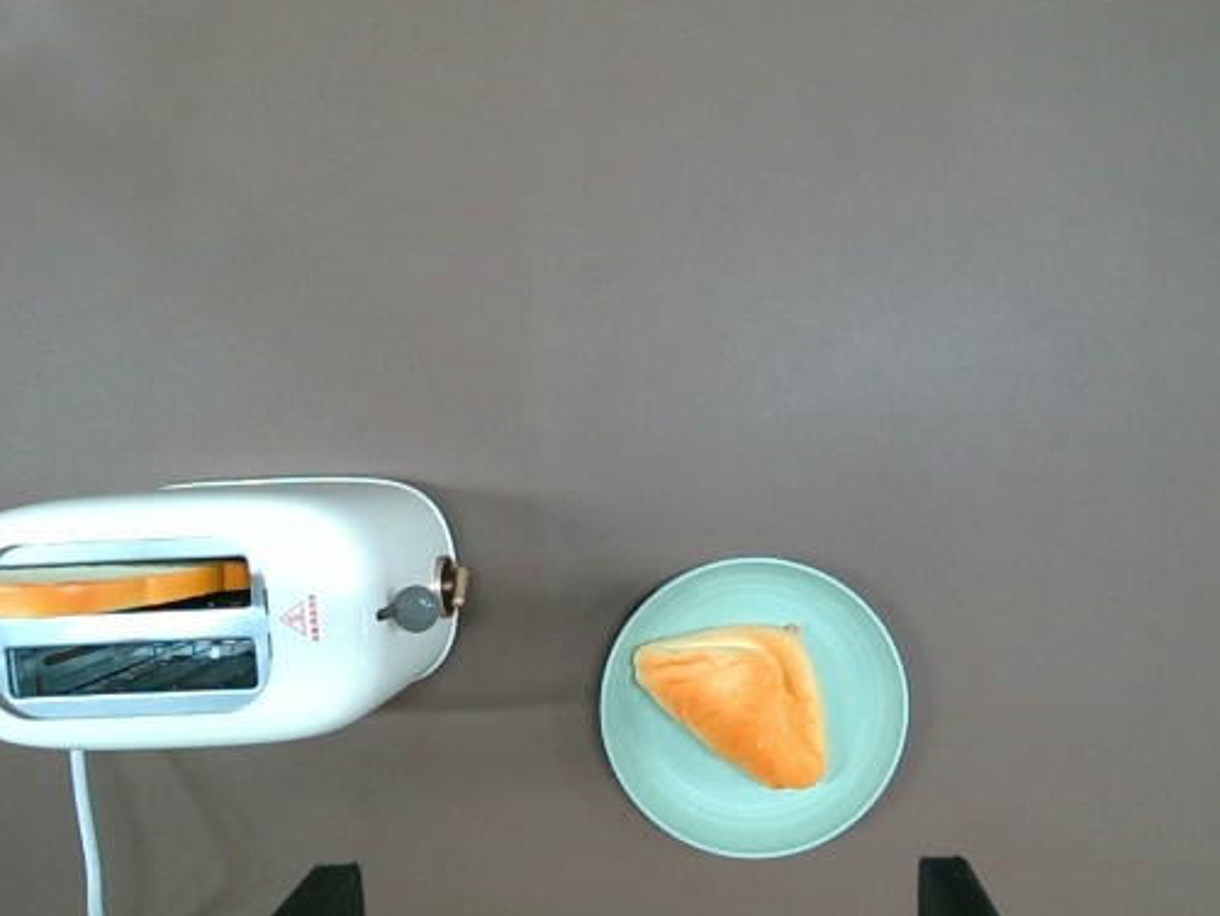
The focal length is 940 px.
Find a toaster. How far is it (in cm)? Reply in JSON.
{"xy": [339, 600], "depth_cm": 46.7}
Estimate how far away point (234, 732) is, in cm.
47.4
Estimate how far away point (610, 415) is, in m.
0.619
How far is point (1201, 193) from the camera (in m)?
0.605
